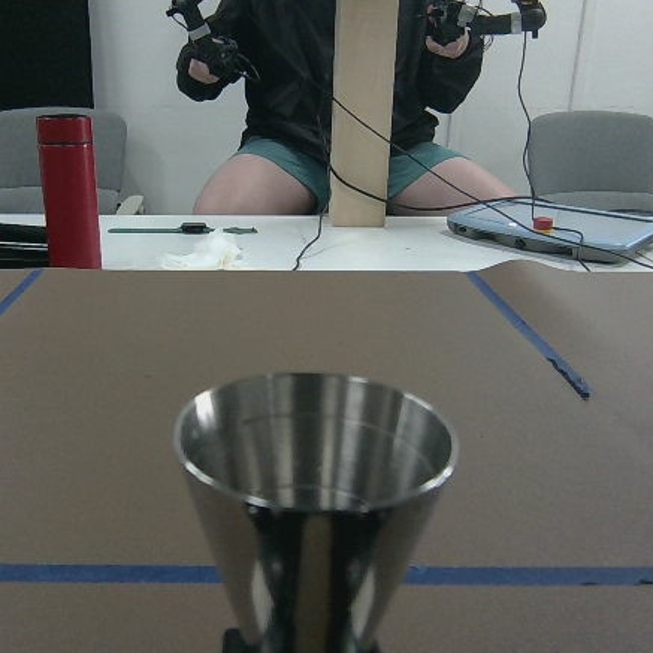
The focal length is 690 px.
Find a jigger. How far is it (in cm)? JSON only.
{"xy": [316, 472], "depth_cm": 14.3}
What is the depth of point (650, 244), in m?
1.098
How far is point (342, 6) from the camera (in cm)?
113.6
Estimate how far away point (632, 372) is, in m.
0.448
